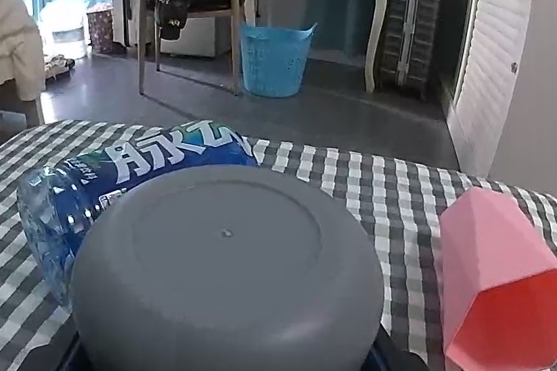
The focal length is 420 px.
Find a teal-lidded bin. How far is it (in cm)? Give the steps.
Pixel: (273, 52)
Endpoints: (241, 60), (305, 61)
Apparent size = √((305 - 241)² + (61 - 60)²) = 64 px
Actual size ≈ 29.7 cm
Distance = focal length × actual size / apparent size = 420 × 29.7 / 64 = 194.9 cm
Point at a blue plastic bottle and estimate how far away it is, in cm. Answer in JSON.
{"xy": [59, 202], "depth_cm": 16.4}
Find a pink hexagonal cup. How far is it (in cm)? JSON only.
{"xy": [514, 309], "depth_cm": 13.3}
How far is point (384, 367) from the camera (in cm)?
8.3
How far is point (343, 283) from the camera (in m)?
0.08
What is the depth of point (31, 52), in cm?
137.9
